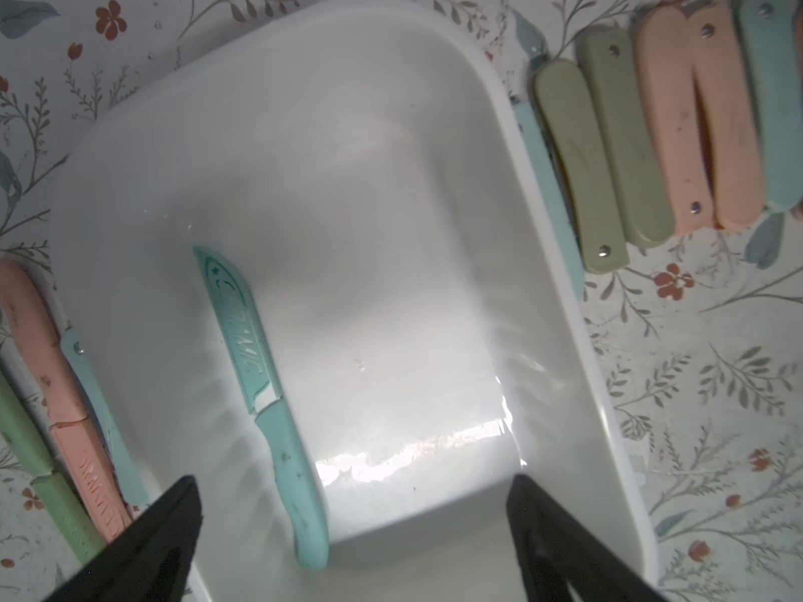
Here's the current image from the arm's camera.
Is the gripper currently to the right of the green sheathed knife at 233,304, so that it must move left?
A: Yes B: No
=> A
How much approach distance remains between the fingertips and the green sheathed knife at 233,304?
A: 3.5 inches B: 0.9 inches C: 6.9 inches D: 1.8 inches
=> A
